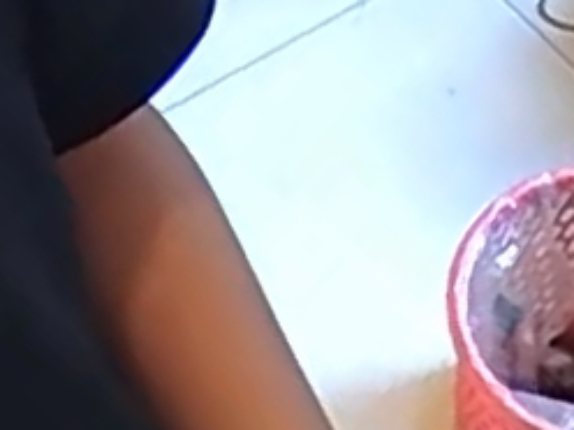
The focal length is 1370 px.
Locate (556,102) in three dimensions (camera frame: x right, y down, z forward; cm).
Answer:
(36.0, -14.9, 186.4)

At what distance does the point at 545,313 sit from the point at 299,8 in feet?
2.126

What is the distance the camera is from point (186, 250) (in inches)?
18.30

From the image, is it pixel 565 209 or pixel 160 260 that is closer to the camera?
pixel 160 260

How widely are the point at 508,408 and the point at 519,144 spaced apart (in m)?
0.604

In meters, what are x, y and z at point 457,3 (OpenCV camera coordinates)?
(0.237, -0.295, 1.943)

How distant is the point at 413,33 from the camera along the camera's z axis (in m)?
1.941

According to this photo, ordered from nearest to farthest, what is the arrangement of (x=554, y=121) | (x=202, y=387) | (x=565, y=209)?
1. (x=202, y=387)
2. (x=565, y=209)
3. (x=554, y=121)

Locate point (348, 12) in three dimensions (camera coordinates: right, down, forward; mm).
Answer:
(86, -286, 1961)

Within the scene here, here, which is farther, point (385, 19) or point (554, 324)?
point (385, 19)

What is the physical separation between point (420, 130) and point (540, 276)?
40.7 cm

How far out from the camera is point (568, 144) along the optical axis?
6.040ft

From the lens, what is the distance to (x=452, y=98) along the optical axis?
6.191ft

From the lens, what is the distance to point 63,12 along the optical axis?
384mm

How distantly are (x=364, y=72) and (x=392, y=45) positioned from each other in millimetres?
57

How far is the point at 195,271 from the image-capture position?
465 mm

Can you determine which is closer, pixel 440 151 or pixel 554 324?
pixel 554 324

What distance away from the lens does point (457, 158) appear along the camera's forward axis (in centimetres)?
185.6

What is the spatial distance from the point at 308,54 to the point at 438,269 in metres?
0.369

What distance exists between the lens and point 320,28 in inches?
76.47

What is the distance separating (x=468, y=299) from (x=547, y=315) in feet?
0.848

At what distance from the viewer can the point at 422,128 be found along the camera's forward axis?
1884mm

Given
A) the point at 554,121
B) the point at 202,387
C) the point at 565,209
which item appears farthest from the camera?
the point at 554,121
